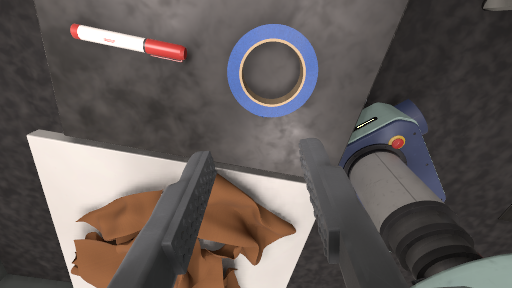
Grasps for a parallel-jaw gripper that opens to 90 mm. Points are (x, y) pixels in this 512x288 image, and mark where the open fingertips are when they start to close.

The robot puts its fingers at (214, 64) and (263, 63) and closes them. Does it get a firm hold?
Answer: Yes

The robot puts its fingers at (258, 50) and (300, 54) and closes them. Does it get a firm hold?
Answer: No

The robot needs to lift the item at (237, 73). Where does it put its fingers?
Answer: [[222, 82], [253, 76]]

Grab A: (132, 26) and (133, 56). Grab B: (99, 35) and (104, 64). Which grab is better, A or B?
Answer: A

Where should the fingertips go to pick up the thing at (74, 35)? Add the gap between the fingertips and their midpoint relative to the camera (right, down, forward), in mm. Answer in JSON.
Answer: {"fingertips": [[132, 24], [134, 58]], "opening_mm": 40, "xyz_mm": [-156, -129, 290]}

